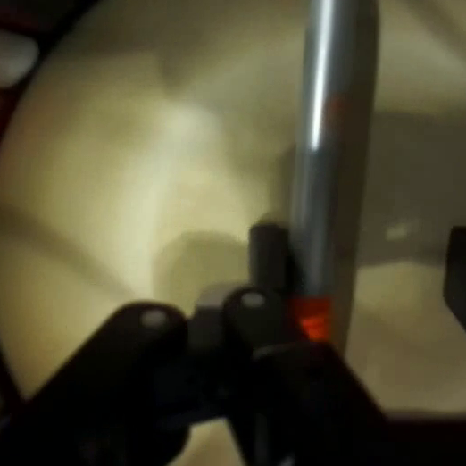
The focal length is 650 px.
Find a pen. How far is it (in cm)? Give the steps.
Pixel: (327, 67)
Opposite edges: (297, 146), (345, 150)
Span in pixels = √((345 − 297)² + (150 − 146)²) = 48 px
Real span ≈ 1.2 cm
Depth = focal length × real span / span in pixels = 650 × 1.2 / 48 = 16.2 cm
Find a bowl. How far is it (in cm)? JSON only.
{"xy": [95, 147], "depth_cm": 16.3}
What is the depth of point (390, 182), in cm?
16.9
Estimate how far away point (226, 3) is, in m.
0.149
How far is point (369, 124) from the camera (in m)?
0.163
